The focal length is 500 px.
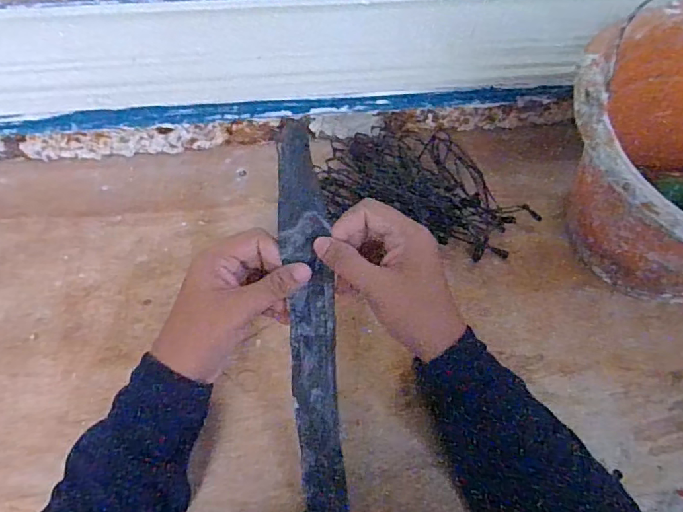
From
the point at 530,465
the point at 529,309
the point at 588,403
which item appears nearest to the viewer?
the point at 530,465

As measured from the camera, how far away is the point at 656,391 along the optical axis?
1.317ft

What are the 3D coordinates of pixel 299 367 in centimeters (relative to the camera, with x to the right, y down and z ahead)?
(-2.8, 7.6, 34.6)

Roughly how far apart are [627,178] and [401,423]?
0.788 feet

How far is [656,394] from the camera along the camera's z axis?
40.1cm

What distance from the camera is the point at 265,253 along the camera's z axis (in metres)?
0.343

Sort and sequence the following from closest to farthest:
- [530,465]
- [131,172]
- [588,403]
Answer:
[530,465] → [588,403] → [131,172]

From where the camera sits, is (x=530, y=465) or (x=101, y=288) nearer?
(x=530, y=465)

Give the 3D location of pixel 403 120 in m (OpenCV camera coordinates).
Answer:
(0.067, -0.143, 0.526)

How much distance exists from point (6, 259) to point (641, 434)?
561 millimetres

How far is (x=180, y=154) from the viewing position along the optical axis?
0.528 meters

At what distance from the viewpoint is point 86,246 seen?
47.3 centimetres

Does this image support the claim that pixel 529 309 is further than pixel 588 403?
Yes

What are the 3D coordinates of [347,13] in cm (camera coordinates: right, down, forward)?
(0.8, -26.4, 54.5)

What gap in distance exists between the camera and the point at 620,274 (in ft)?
1.390

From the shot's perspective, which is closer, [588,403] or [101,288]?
[588,403]

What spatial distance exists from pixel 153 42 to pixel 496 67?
1.167ft

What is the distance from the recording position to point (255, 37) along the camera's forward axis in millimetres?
532

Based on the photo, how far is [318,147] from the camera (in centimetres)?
52.3

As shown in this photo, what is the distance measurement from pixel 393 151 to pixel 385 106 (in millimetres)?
48

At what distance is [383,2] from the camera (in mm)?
548

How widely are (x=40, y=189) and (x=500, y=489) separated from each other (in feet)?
1.610

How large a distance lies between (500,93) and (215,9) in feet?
1.025
